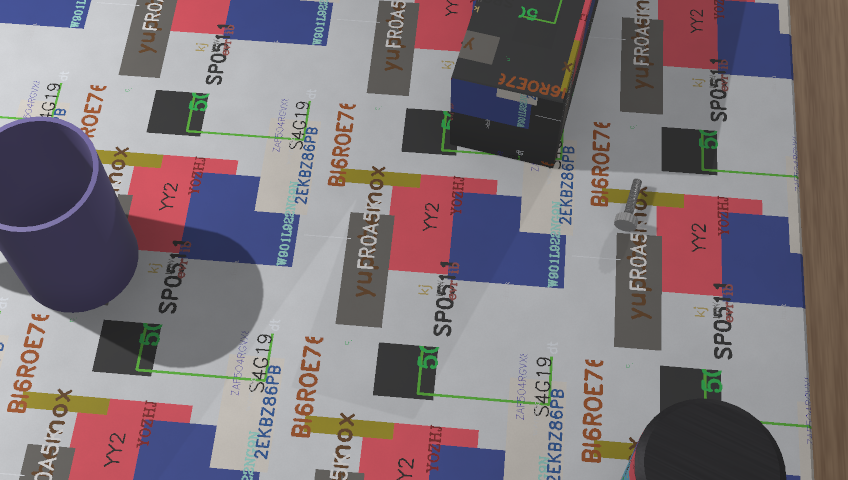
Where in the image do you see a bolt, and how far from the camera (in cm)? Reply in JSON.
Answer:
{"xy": [627, 216], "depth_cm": 78.6}

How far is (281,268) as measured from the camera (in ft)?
2.582

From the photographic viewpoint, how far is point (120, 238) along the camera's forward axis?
29.49 inches

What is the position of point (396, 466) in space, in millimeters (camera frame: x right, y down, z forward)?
(-16, 131, 728)

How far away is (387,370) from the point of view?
29.73 inches

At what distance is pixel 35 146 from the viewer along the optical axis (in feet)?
2.407

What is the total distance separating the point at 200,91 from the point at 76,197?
4.55 inches

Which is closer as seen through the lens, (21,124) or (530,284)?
(21,124)

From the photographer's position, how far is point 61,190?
780 mm

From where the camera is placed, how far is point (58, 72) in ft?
2.810

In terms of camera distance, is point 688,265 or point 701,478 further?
point 688,265

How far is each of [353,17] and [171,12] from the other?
0.419 feet

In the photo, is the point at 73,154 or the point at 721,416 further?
the point at 73,154

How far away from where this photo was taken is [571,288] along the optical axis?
2.556ft

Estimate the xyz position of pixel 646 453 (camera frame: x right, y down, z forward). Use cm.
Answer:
(10.9, 10.5, 61.6)

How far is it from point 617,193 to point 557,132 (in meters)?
0.063

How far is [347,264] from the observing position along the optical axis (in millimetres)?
788

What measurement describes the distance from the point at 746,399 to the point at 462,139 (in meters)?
0.242
